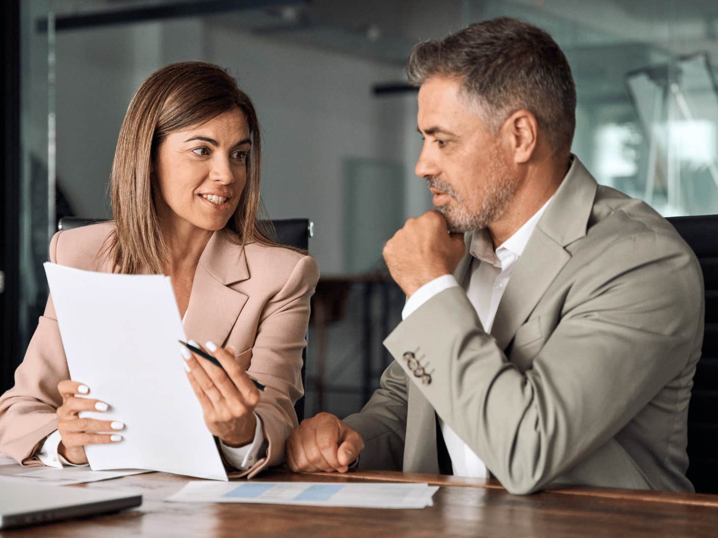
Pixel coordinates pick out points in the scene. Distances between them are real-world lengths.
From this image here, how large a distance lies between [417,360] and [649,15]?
314 centimetres

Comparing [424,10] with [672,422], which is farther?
[424,10]

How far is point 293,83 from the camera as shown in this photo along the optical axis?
29.2 ft

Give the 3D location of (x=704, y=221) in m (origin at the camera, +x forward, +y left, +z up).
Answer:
(1.63, -0.60, 0.08)

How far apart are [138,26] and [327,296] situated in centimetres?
286

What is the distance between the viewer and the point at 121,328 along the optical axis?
1092mm

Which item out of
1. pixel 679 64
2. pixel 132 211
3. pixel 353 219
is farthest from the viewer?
pixel 353 219

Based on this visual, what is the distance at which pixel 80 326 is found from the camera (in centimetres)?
114

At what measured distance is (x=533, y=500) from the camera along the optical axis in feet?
3.46

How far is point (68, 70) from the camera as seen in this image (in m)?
6.87

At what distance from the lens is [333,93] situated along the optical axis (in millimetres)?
9395

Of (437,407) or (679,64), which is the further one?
(679,64)

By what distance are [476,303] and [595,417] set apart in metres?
0.43

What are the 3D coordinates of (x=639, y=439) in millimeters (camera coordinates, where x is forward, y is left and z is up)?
(1291, -388, -236)

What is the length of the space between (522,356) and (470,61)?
1.45 feet

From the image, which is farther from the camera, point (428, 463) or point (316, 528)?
point (428, 463)

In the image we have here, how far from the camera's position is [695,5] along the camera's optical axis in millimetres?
3802

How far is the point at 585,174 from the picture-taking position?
140 cm

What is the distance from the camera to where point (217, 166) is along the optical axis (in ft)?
5.39

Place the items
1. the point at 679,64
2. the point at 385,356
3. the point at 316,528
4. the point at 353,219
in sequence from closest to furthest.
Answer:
the point at 316,528 < the point at 679,64 < the point at 385,356 < the point at 353,219

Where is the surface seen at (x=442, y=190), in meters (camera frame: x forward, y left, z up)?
(1.41, -0.13, 0.12)

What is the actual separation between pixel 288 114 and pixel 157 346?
795cm

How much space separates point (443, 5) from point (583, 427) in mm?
6865
